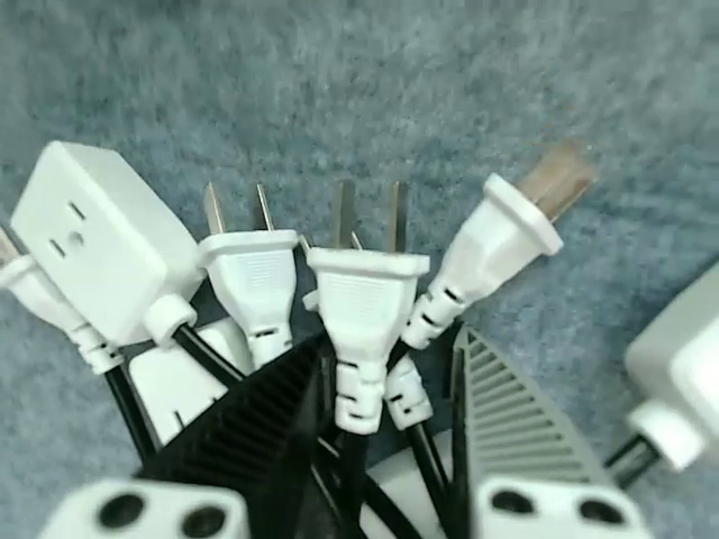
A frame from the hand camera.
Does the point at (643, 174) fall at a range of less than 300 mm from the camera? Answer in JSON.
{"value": true}
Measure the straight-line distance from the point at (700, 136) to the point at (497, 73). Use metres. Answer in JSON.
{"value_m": 0.048}
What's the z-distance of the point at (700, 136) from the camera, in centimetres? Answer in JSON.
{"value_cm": 11.7}
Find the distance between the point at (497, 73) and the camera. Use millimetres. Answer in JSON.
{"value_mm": 124}
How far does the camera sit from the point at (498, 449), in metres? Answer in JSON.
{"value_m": 0.087}
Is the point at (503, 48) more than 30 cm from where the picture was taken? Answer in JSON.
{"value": false}
